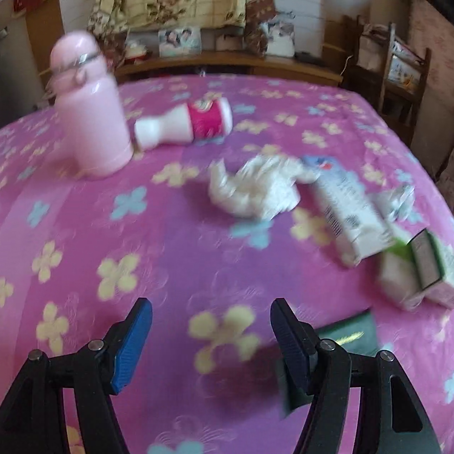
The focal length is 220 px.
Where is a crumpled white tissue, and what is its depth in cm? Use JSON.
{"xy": [257, 186], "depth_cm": 16.0}
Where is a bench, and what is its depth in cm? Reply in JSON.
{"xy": [42, 229], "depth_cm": 18.4}
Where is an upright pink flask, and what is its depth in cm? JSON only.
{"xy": [90, 107], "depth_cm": 15.2}
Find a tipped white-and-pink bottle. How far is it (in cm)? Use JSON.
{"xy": [185, 123], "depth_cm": 21.3}
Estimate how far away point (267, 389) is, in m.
0.110
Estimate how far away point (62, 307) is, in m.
0.140
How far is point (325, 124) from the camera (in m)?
0.287
